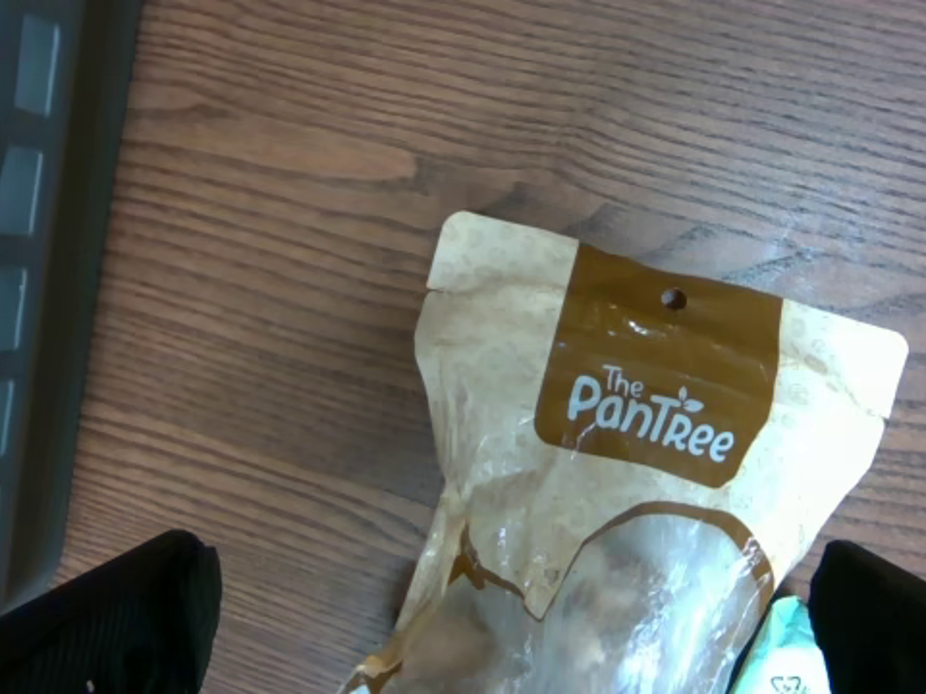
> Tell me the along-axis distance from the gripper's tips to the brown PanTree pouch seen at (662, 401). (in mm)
Approx. 86 mm.
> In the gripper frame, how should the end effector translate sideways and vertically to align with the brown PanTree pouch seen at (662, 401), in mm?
It's 45 mm to the right and 22 mm down in the gripper's frame.
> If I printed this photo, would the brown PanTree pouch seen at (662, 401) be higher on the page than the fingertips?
Yes.
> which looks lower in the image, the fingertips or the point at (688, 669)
The point at (688, 669) is lower in the image.
